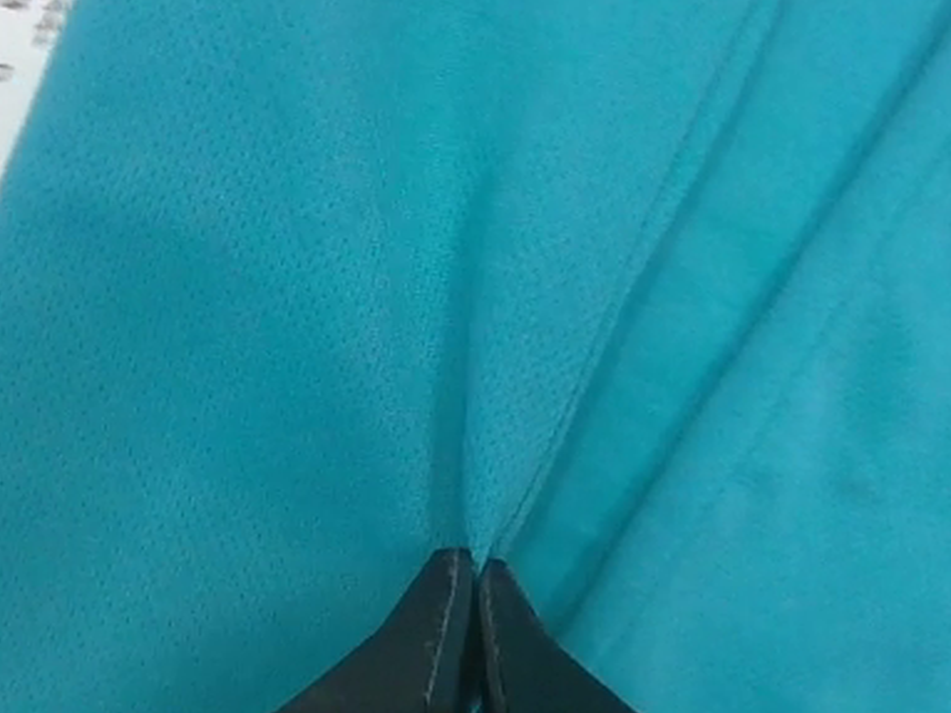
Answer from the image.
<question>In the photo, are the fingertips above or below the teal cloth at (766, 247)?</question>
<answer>Below.</answer>
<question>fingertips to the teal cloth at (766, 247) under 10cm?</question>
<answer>Yes.</answer>
